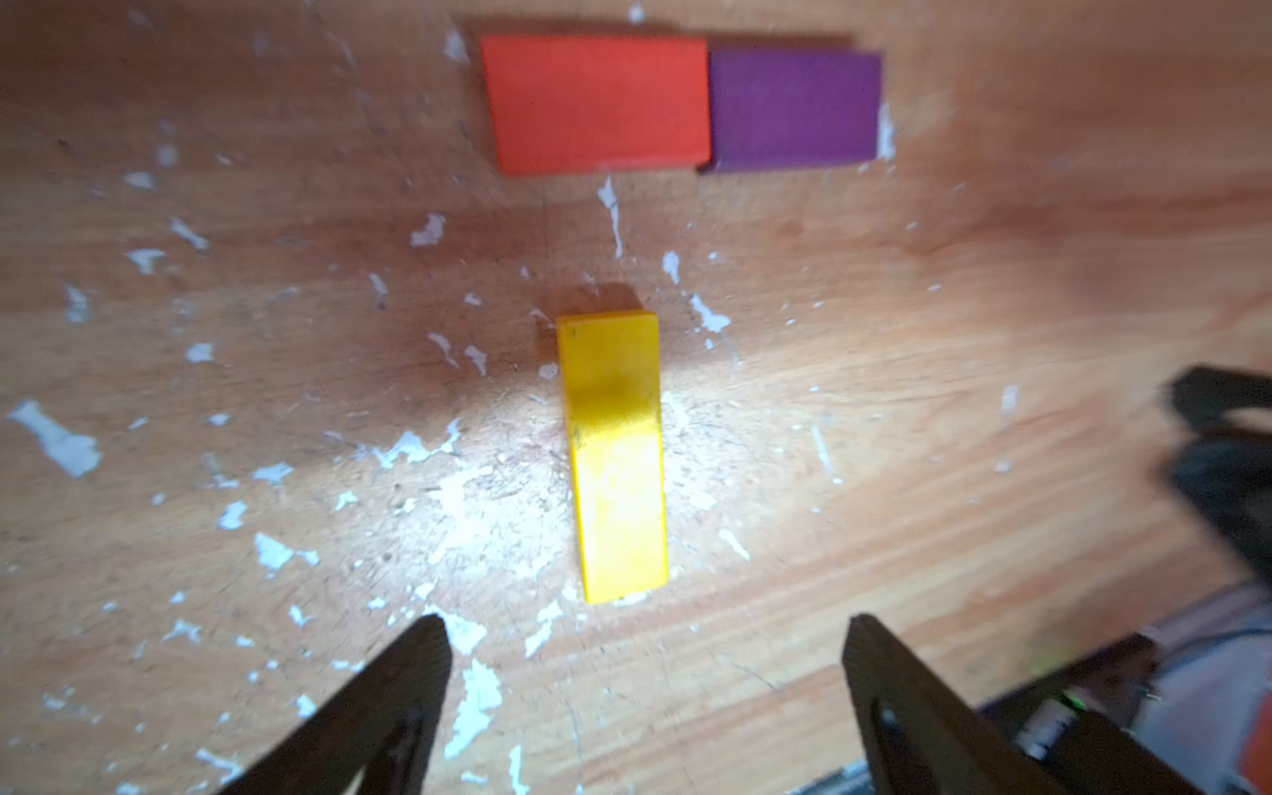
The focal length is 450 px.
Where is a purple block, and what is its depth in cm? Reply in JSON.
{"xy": [796, 110], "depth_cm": 13.5}
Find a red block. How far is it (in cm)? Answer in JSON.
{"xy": [594, 104], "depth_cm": 11.8}
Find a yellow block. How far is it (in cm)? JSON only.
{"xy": [614, 455], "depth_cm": 14.1}
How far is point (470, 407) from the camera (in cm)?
13.8
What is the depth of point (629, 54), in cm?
11.9
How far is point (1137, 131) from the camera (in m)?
0.19
